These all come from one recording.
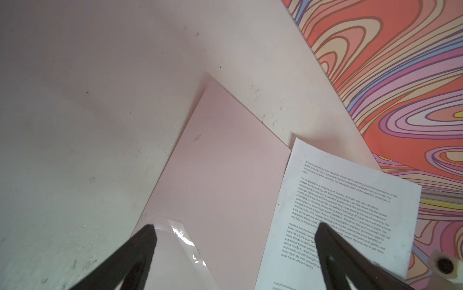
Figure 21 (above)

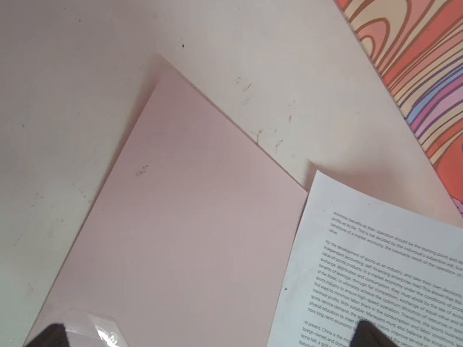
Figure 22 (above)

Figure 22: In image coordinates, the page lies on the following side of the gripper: right.
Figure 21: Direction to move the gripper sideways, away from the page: left.
